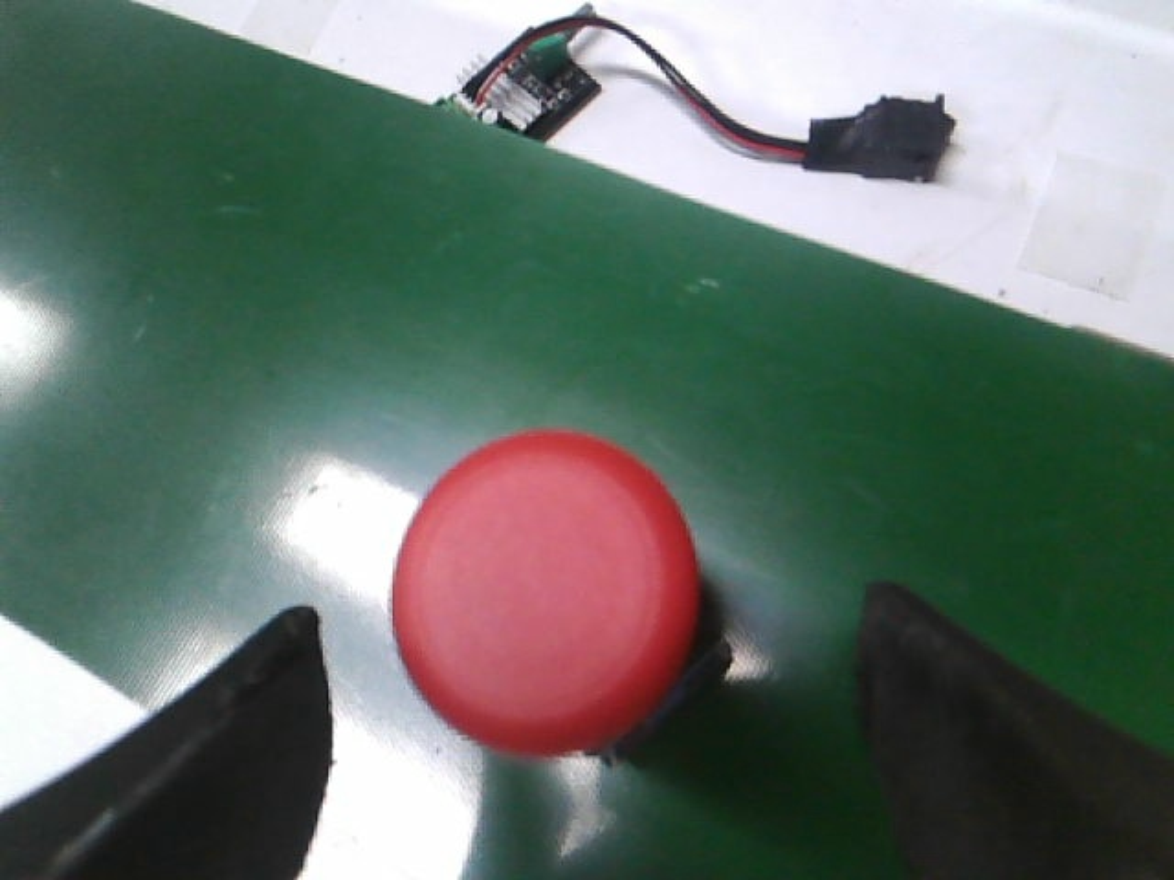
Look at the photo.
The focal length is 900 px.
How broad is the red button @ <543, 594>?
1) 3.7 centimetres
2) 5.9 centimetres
1
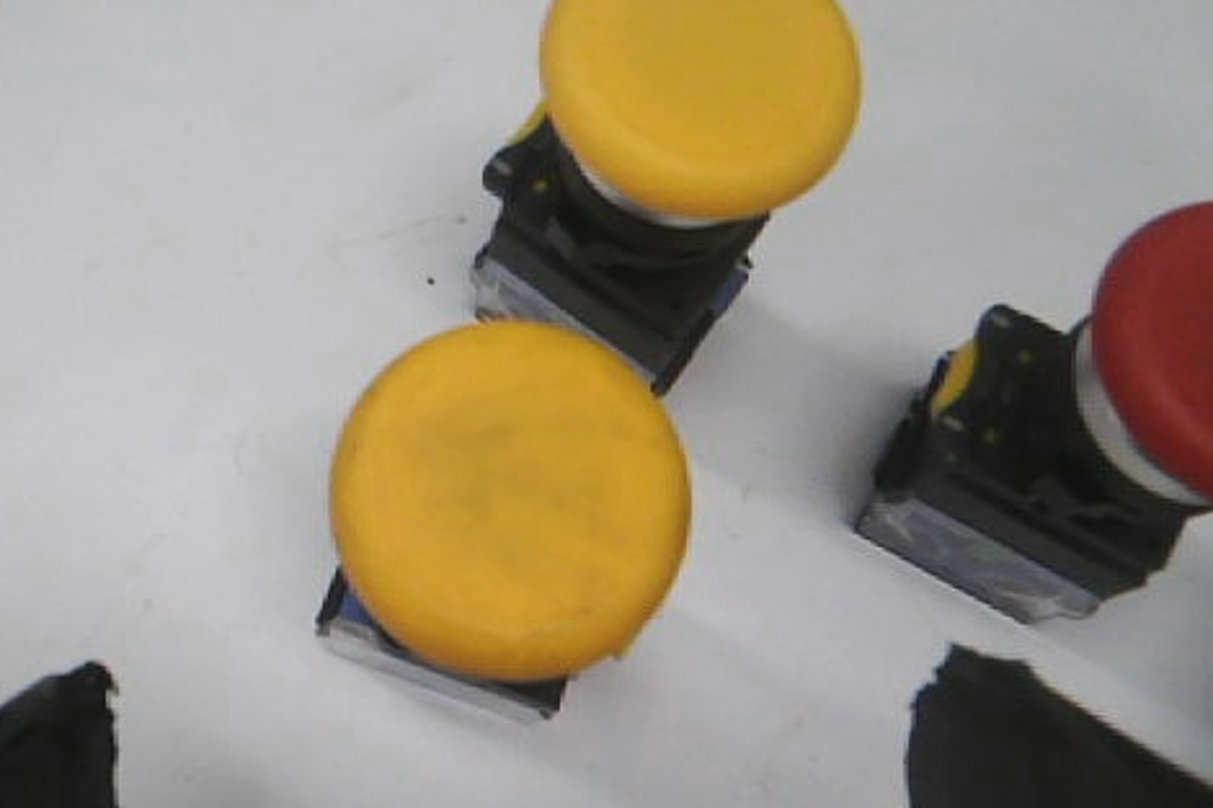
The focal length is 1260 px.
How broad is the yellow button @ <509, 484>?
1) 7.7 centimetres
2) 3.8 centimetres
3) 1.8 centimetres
2
